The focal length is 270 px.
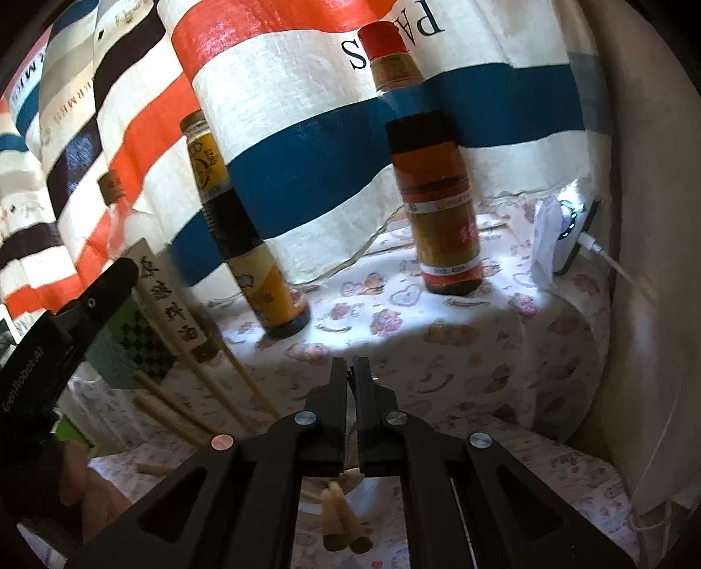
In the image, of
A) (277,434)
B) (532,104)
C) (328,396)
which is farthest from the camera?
(532,104)

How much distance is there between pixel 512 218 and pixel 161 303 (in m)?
0.39

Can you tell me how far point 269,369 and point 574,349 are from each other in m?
0.32

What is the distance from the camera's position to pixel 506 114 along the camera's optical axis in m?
0.14

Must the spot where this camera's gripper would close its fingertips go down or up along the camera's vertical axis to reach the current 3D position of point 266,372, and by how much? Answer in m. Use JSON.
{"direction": "down", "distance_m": 0.041}

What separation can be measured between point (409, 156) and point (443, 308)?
0.13m

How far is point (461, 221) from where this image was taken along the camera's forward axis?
20.3cm

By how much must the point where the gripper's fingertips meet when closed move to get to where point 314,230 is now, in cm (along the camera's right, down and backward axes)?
(-2.6, -8.1, -5.0)

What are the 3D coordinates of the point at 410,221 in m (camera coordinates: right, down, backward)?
(0.052, -0.064, -0.224)

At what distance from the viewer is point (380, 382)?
0.24 meters

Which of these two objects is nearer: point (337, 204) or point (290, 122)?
point (290, 122)

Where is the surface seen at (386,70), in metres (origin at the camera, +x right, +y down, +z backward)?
(0.029, -0.181, -0.159)

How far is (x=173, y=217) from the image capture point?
238mm

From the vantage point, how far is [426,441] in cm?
6.6

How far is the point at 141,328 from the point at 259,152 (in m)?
0.27

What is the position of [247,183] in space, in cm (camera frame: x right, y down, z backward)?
(-7.1, -7.8, -16.4)

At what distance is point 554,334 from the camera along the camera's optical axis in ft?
0.65

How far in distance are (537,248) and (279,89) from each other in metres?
0.24

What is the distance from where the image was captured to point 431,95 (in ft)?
0.53

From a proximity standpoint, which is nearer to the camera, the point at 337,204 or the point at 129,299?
the point at 337,204

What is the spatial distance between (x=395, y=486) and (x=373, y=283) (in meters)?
0.23

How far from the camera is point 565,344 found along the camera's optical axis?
0.20m

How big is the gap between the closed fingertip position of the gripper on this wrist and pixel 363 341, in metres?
0.10

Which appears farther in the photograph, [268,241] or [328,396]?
[268,241]

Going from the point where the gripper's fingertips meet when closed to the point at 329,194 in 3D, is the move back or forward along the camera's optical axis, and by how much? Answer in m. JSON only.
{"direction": "forward", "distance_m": 0.044}

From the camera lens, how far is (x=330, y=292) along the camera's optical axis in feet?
1.03

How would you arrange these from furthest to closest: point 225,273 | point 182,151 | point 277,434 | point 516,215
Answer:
point 225,273 → point 516,215 → point 182,151 → point 277,434
